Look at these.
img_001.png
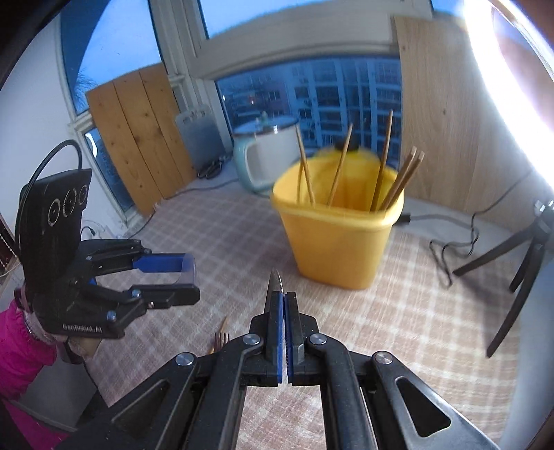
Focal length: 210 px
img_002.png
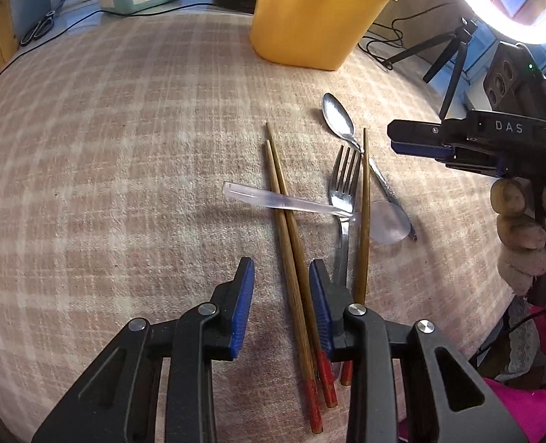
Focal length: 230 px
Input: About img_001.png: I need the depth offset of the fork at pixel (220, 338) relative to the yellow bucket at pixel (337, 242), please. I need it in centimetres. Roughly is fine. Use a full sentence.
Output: The fork at pixel (220, 338) sits deeper in the scene than the yellow bucket at pixel (337, 242), by 5 centimetres.
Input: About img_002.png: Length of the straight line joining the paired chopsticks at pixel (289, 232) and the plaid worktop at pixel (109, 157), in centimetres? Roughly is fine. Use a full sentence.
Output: The estimated distance from the plaid worktop at pixel (109, 157) to the paired chopsticks at pixel (289, 232) is 15 centimetres.
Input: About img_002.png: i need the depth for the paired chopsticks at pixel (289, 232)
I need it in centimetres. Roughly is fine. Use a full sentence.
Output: Seen from the camera, the paired chopsticks at pixel (289, 232) lie at a depth of 16 centimetres.
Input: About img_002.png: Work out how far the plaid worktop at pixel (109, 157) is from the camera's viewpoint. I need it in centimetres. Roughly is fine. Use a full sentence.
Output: Judging by eye, the plaid worktop at pixel (109, 157) is 14 centimetres from the camera.
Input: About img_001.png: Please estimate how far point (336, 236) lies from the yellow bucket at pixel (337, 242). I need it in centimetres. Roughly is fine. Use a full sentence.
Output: The 3D distance between point (336, 236) and the yellow bucket at pixel (337, 242) comes to 1 centimetre.
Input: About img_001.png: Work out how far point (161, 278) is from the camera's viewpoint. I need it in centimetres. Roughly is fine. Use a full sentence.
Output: Point (161, 278) is at a depth of 37 centimetres.
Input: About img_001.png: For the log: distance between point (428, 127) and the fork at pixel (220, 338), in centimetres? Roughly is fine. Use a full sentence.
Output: Taking depth into account, point (428, 127) and the fork at pixel (220, 338) are 52 centimetres apart.
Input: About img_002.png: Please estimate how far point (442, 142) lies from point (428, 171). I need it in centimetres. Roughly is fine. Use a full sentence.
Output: Point (428, 171) lies at a distance from point (442, 142) of about 12 centimetres.
